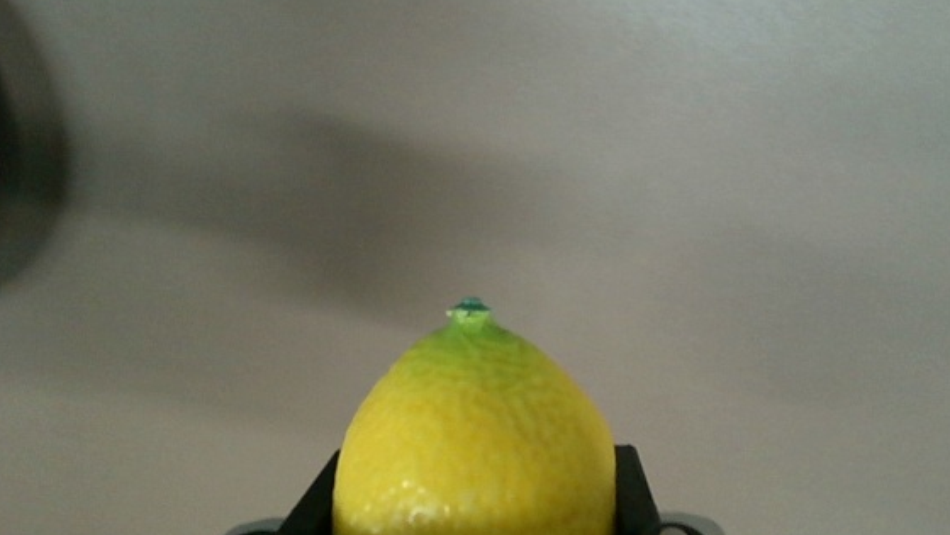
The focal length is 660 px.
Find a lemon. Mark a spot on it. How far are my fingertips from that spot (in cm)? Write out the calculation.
Where the fingertips would meet: at (485, 471), depth ≈ 16.4 cm
Lemon: at (474, 500), depth ≈ 10.5 cm
Forward = object depth − fingertip depth = 10.5 − 16.4 = -5.9 cm
Right of the fingertips ≈ 0.2 cm
Down from the fingertips ≈ -1.7 cm
Total distance = √(forward² + right² + down²) = √((-5.9)² + 0.2² + (-1.7)²) = 6.1 cm
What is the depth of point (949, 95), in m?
0.274
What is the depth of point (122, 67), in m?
0.266
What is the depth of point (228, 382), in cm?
32.8
